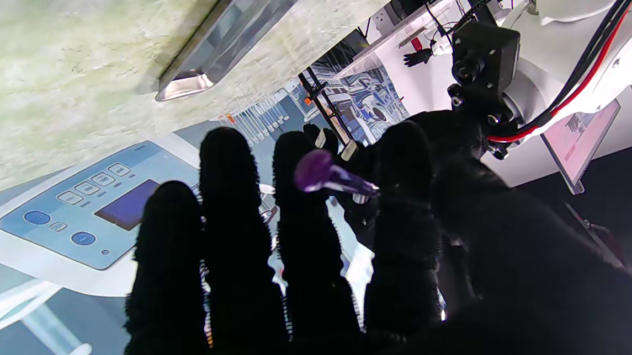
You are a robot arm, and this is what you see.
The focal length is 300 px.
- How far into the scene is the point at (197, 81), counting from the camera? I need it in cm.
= 43.4
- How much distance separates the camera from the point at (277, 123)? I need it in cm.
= 114.3
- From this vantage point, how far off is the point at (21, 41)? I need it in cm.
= 21.5
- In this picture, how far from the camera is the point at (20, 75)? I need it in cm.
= 24.4
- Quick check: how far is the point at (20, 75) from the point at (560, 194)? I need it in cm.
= 431.8
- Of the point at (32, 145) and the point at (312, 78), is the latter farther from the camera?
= Yes.
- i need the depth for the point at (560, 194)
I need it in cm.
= 333.3
